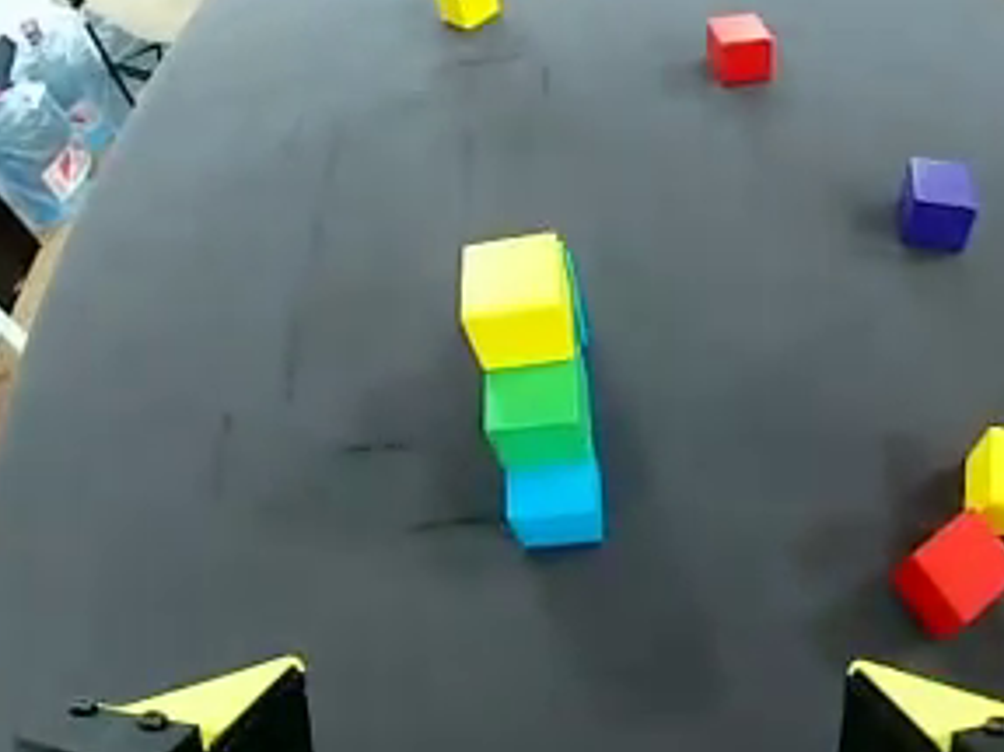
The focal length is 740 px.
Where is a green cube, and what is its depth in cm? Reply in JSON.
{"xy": [533, 403], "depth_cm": 23.1}
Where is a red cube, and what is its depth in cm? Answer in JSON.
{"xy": [963, 571], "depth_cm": 21.4}
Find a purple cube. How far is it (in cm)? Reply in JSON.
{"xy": [939, 204], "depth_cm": 29.0}
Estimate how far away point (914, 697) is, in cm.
8.8
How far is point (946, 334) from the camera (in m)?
0.291
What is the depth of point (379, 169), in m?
0.394
